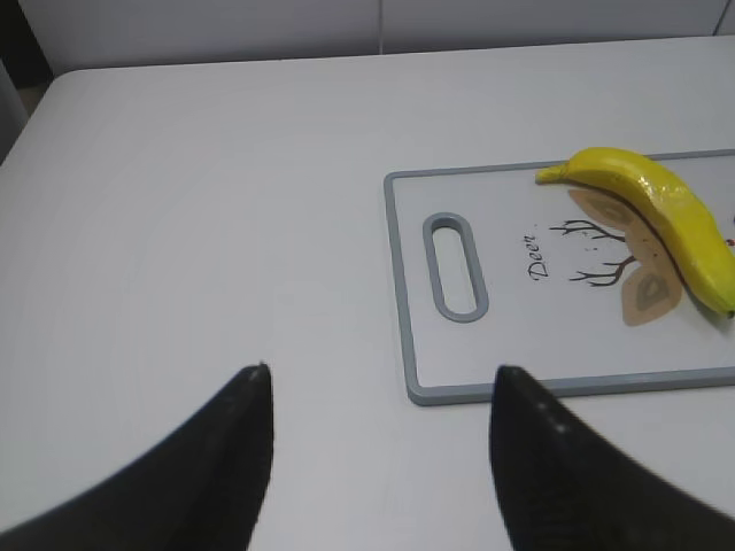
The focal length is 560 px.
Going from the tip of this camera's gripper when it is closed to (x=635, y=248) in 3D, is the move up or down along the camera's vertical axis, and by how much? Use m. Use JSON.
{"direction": "up", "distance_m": 0.040}

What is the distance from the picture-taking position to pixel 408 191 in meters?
0.510

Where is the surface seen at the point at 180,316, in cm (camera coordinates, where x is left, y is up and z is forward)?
(14.7, -4.4, 43.7)

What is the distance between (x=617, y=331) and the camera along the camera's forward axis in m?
0.400

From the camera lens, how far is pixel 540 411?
96 millimetres

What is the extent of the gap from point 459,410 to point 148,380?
218 millimetres

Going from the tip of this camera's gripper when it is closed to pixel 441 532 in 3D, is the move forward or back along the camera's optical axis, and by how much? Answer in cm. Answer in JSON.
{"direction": "forward", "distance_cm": 20.4}

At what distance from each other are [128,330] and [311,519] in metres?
0.204

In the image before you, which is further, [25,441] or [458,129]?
[458,129]

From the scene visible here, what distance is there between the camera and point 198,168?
55.6cm

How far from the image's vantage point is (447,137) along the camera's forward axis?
1.853ft

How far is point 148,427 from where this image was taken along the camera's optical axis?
378 millimetres

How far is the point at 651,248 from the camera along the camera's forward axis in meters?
0.447

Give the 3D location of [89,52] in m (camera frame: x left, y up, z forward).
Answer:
(0.347, 0.255, 0.702)

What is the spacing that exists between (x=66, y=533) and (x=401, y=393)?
1.084ft

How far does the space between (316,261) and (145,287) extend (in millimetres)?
139

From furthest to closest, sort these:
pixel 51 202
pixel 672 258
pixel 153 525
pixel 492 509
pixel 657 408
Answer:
1. pixel 51 202
2. pixel 672 258
3. pixel 657 408
4. pixel 492 509
5. pixel 153 525

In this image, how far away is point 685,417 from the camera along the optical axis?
0.362 metres

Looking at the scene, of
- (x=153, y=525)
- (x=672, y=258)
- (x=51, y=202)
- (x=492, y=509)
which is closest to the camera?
(x=153, y=525)

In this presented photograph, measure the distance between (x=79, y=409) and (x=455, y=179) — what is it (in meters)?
0.352

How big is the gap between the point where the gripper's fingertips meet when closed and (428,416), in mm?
263

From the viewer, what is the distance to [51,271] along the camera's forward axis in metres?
0.477

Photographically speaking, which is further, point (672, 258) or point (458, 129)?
point (458, 129)

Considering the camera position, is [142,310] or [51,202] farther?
[51,202]

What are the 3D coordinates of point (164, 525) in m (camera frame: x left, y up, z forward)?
(0.023, -0.030, 0.065)

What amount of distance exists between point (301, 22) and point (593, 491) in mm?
685

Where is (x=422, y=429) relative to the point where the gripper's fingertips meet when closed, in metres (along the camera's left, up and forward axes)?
(-0.031, -0.078, 0.244)
